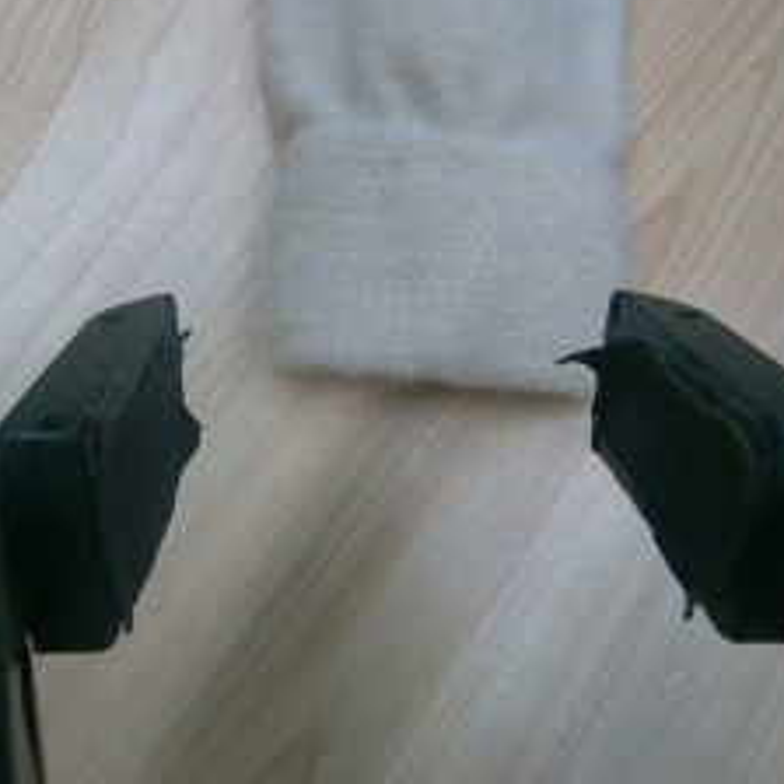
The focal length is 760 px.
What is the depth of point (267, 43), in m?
0.18
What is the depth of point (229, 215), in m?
0.17
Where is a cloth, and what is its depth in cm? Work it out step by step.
Location: (442, 43)
Endpoints: (281, 169), (617, 169)
Size in pixels = 617 - 281 = 336 px
Actual size ≈ 7.6 cm
Distance from the camera = focal length * actual size / size in pixels = 760 * 7.6 / 336 = 17.2 cm
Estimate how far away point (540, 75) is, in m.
0.17
